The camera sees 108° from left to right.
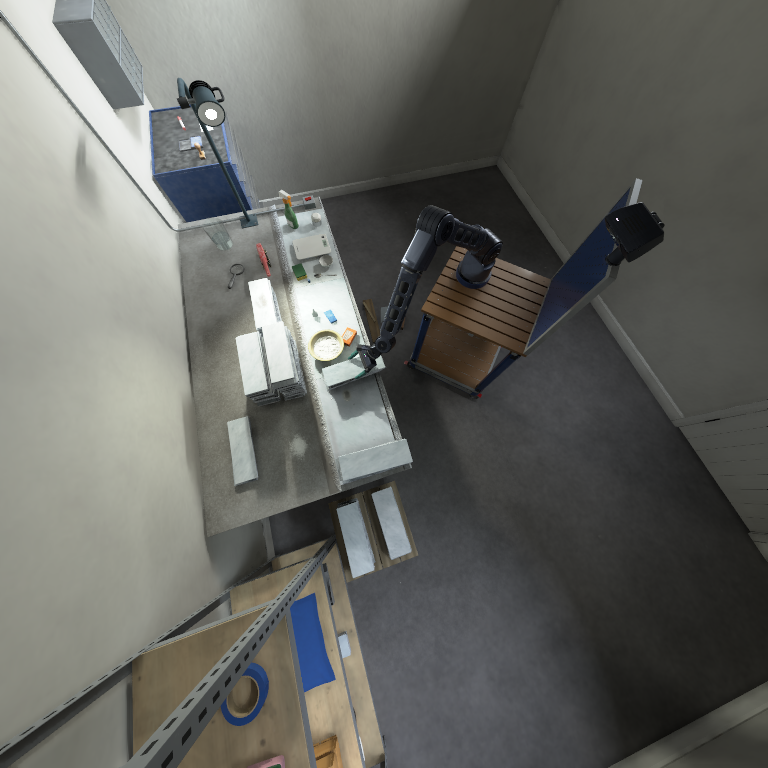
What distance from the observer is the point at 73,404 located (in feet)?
2.688

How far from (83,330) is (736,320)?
130.60 inches

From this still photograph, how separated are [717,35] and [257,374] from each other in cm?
301.8

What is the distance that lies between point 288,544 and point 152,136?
285.3 cm

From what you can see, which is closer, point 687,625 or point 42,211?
point 42,211

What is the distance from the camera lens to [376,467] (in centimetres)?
117.5

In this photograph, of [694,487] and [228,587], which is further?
[694,487]

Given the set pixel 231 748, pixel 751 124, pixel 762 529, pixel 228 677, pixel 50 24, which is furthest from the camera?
pixel 762 529

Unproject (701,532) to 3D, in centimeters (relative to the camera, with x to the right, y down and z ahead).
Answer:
(225.2, 105.3, 196.2)

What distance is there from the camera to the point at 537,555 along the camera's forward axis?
1.886 meters

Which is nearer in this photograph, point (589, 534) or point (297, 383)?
point (297, 383)

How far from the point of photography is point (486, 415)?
7.273 feet

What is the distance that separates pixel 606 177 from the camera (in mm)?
2207

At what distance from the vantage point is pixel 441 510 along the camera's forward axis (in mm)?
1967

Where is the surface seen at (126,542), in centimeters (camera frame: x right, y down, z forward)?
(-79.9, 49.2, 85.8)

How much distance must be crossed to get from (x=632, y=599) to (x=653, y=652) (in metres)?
0.277

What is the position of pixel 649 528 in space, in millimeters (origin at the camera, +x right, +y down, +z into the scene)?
(1883, 1025, 1962)

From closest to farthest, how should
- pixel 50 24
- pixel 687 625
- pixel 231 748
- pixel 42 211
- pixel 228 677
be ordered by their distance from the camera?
pixel 228 677 < pixel 231 748 < pixel 42 211 < pixel 50 24 < pixel 687 625

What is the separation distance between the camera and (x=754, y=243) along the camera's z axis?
5.167 feet

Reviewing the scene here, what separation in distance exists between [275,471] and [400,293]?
99.1 cm

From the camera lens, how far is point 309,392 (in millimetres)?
1449

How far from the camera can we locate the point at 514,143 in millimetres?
2966

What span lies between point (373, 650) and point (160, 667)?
138.3cm
